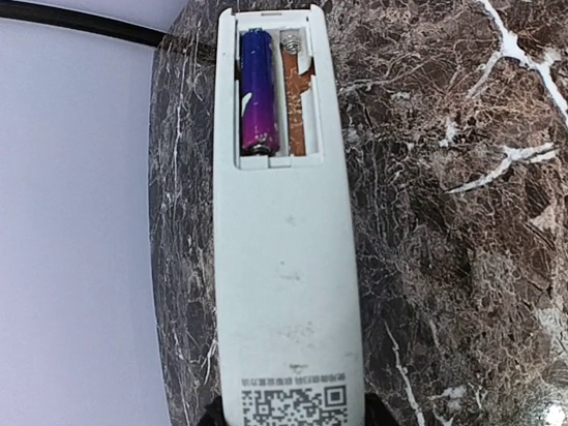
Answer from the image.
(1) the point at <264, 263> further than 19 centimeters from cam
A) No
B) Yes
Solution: A
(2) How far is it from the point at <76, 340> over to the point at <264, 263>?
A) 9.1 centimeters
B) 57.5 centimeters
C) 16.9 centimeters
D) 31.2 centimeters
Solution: B
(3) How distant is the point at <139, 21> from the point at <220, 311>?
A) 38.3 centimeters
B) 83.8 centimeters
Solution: B
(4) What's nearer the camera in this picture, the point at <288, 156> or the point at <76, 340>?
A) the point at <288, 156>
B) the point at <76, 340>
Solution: A
